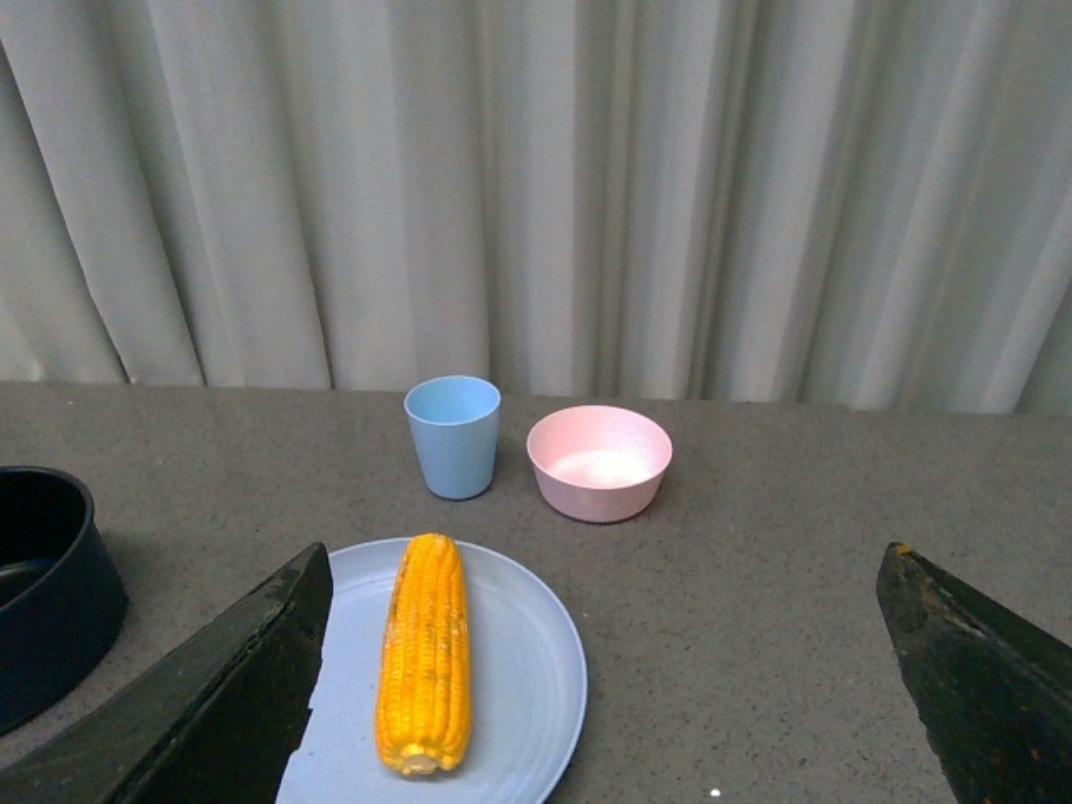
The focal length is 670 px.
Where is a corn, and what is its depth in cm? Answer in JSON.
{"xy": [426, 695], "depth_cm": 34.0}
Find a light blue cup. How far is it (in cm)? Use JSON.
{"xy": [453, 443], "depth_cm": 52.2}
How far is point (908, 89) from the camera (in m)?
0.578
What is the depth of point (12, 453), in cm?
62.6
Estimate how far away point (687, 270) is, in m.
0.651
